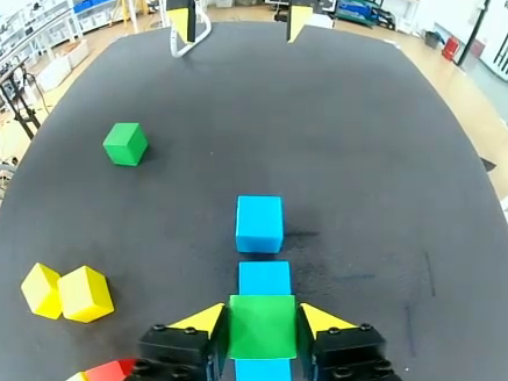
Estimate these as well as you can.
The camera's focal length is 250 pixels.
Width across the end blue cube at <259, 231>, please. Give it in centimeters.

2.9 centimetres

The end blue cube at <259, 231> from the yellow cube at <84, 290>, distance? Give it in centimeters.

12.6 centimetres

